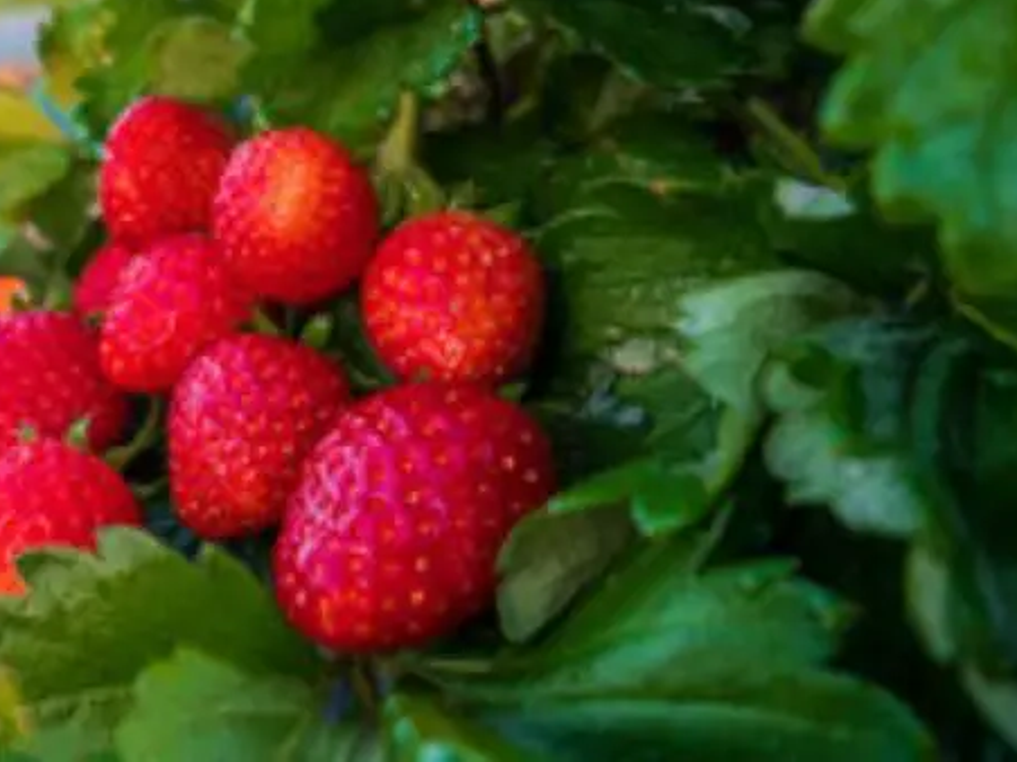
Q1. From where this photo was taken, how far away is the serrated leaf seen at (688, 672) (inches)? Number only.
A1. 12.3

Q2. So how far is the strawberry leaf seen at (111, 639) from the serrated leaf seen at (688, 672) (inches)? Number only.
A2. 2.8

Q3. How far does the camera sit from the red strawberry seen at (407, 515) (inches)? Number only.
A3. 13.4

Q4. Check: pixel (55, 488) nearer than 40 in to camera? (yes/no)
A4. Yes.

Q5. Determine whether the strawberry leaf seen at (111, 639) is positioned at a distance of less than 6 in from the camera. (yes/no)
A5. No.

